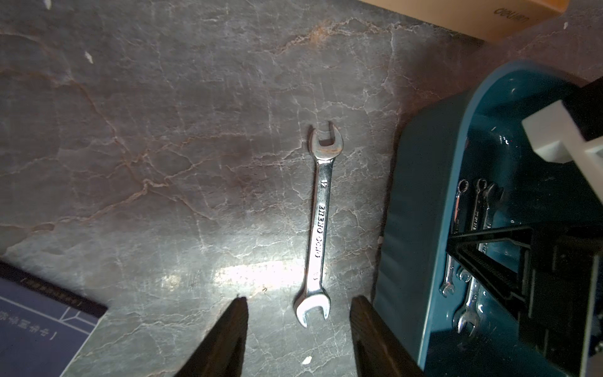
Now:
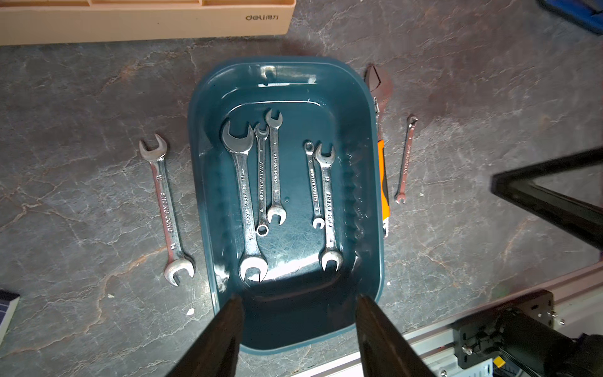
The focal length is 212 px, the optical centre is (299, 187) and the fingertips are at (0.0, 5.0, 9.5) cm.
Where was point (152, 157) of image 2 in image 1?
[324, 154]
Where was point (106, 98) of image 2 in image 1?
[286, 61]
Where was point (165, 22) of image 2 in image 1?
out of view
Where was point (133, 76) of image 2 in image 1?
[323, 42]
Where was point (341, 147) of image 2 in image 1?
[513, 193]
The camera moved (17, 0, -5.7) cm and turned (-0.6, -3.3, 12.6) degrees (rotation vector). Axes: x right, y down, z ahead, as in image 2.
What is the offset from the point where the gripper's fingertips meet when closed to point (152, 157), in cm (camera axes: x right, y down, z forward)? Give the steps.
In image 1: (324, 154)
Lens distortion: small
Without the rotation = (324, 154) rotated by (0.6, 3.3, -12.6) degrees = (328, 145)
Parallax in x = 328 - 152 = 176 px
Pixels from centre = 328 - 299 = 29 px
Depth = (focal length · move right - pixels from centre · move ahead) / parallax = (212 · 17 - 29 · (-5.7)) / 176 = (3604 - (-165.3)) / 176 = 3769.3 / 176 = 21.4 cm
Right of the camera ≈ -14.8 cm
Down from the camera ≈ -2.8 cm
From the fingertips = (right, down, depth) - fingertips = (-14.8, -2.8, 21.4) - (0.0, 5.0, 9.5) = (-14.8, -7.8, 11.9) cm
Would the fingertips close on that exact spot? no
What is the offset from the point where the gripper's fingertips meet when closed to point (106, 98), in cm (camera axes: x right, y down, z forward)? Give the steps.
In image 1: (286, 61)
Lens distortion: small
Without the rotation = (286, 61) rotated by (0.6, 3.3, -12.6) degrees = (271, 63)
Parallax in x = 271 - 106 = 165 px
Pixels from centre = 271 - 299 = -28 px
Depth = (focal length · move right - pixels from centre · move ahead) / parallax = (212 · 17 - (-28) · (-5.7)) / 165 = (3604 - 159.6) / 165 = 3444.4 / 165 = 20.9 cm
Right of the camera ≈ -19.0 cm
Down from the camera ≈ -8.2 cm
From the fingertips = (right, down, depth) - fingertips = (-19.0, -8.2, 20.9) - (0.0, 5.0, 9.5) = (-19.0, -13.2, 11.4) cm
Would the fingertips close on that exact spot? no
